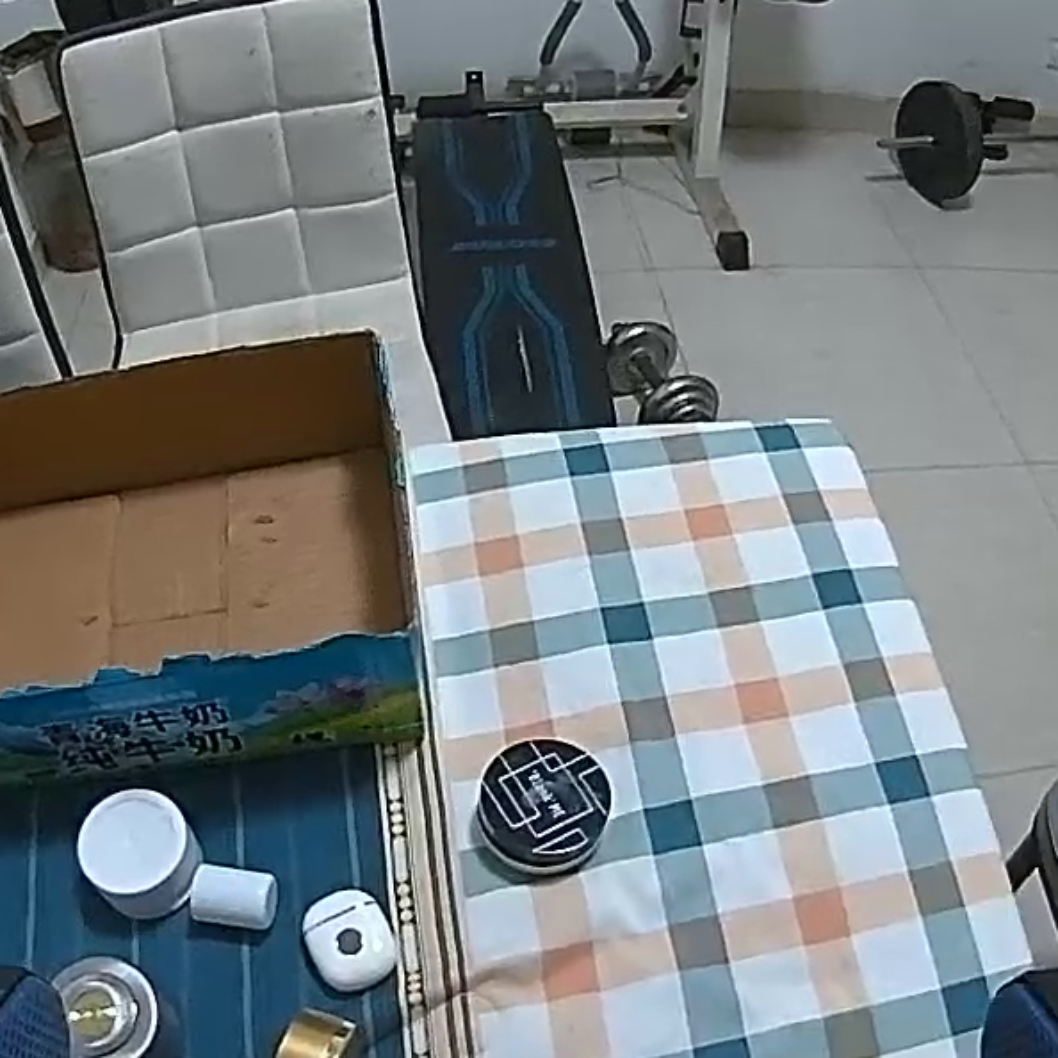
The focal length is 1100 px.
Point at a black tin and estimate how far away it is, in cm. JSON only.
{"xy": [540, 809], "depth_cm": 59.8}
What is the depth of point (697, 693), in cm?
66.1
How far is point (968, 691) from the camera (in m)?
1.503
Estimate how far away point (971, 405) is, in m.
1.845
